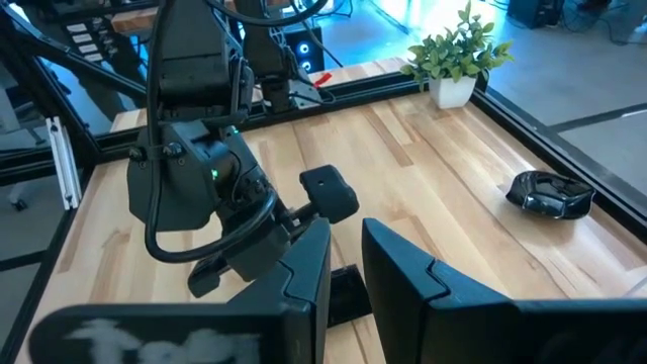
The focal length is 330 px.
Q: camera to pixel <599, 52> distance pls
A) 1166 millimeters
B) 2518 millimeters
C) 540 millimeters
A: B
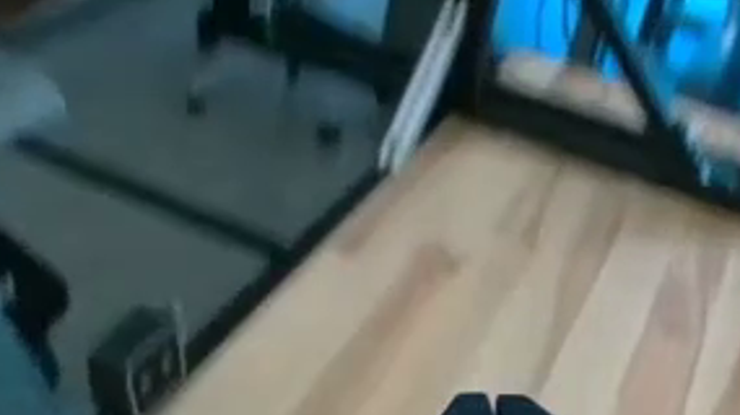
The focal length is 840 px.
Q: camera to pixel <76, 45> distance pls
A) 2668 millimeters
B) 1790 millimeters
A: A
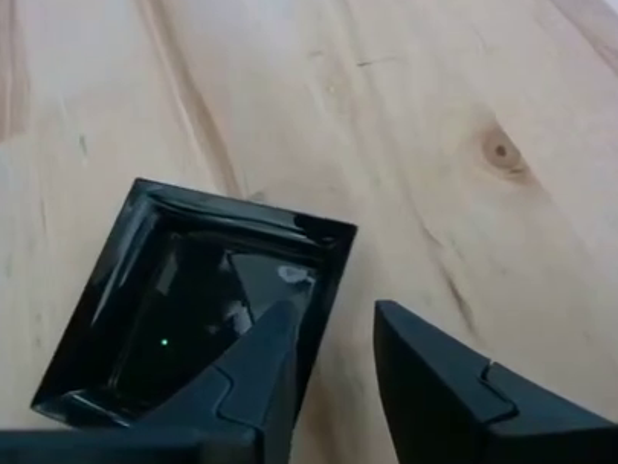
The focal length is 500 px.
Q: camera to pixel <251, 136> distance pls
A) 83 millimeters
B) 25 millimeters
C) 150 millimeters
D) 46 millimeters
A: C
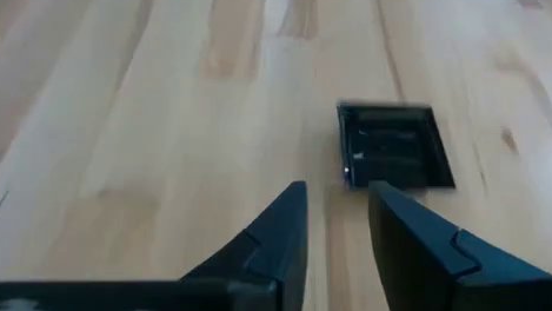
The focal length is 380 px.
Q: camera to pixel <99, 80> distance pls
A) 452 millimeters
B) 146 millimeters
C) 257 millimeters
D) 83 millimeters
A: C
